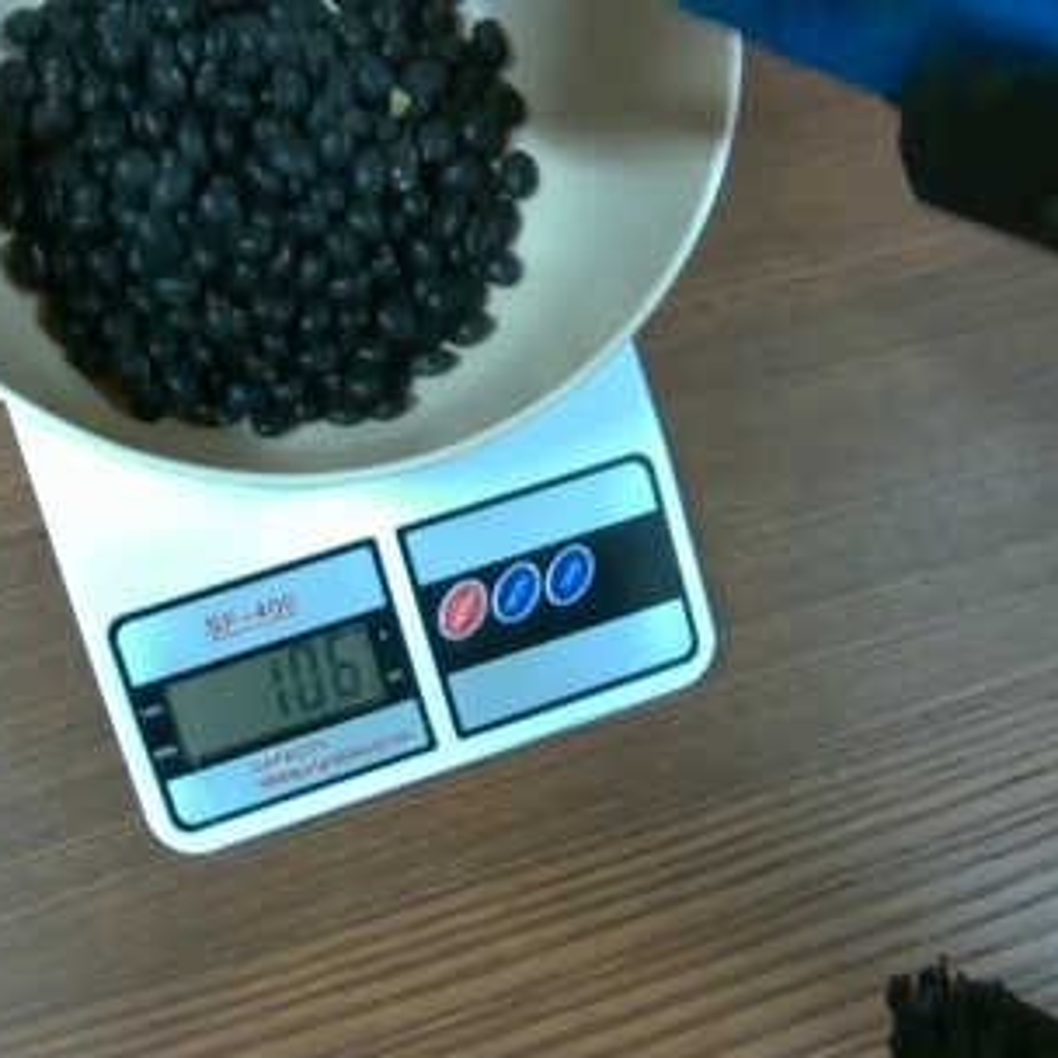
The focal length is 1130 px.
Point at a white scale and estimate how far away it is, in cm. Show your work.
Pixel: (349, 638)
Edge pixels: (89, 644), (665, 456)
Apparent span = √((665 − 89)² + (644 − 456)²) = 606 px
Actual span ≈ 15.0 cm
Depth = focal length × actual span ÷ apparent span = 1130 × 15.0 ÷ 606 = 28.0 cm
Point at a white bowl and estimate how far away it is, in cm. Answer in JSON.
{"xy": [628, 71], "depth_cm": 23.5}
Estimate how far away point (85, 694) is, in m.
0.290
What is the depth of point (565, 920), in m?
0.307
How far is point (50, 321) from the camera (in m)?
0.242
